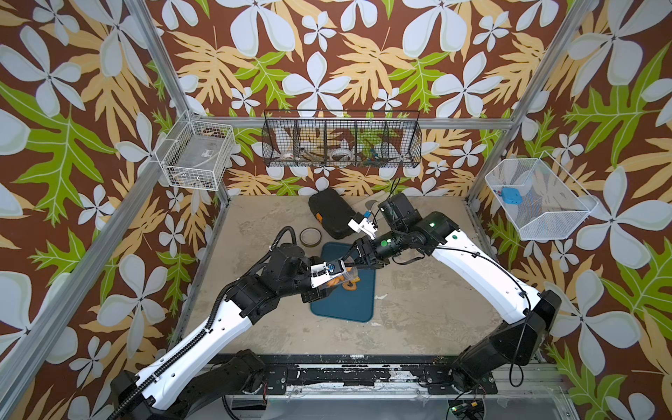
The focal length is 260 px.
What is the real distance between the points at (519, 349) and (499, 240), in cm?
73.2
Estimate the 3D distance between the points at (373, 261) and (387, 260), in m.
0.06
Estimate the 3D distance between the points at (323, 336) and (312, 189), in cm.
67.3
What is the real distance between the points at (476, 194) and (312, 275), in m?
1.00
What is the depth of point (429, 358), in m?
0.82
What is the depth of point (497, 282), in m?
0.45
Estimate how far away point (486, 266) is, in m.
0.47
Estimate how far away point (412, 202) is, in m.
1.23
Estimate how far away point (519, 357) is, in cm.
44.8
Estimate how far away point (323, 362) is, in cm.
80.8
